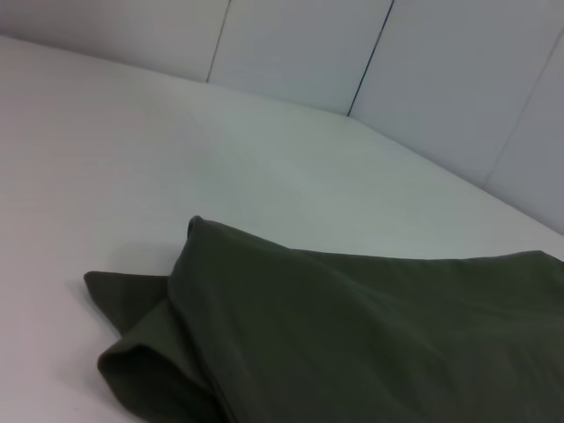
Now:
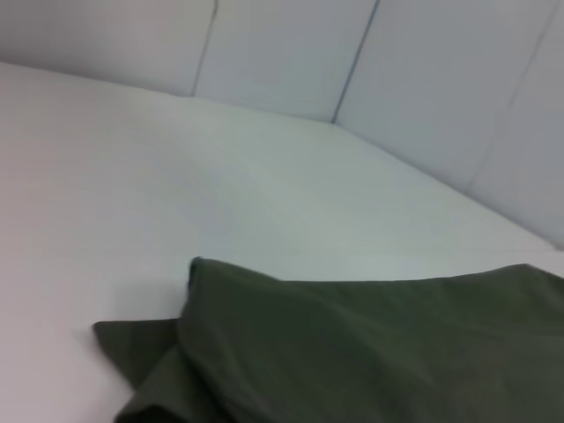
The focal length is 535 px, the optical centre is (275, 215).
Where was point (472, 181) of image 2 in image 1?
[489, 174]
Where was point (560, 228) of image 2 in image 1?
out of view
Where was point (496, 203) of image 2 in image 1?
[513, 197]
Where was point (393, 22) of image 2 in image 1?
[412, 13]
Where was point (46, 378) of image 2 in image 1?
[32, 322]
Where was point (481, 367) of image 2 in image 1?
[488, 340]
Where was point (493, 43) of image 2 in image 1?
[514, 34]
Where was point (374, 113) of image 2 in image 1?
[391, 105]
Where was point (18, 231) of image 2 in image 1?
[18, 188]
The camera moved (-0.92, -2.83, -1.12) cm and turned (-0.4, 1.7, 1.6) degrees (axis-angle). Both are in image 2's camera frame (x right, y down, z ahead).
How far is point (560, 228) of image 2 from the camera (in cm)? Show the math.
In image 1: out of view, so can't triangulate
Depth ≈ 90.4 cm
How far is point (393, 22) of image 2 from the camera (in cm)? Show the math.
In image 1: (412, 13)
Lens distortion: small
Corrected for the turn = (412, 13) rotated by (0.4, -1.7, -1.6) degrees = (390, 7)
Disparity in y = 7 - 22 = -15 px
Pixels from centre = 7 - 215 = -208 px
Depth = (focal length × move down - pixels from centre × move ahead) / disparity = (535 × (-2.83) - (-208) × (-1.12)) / (-15) = (-1514.05 - 232.96) / (-15) = -1747.01 / (-15) = 116.5 cm
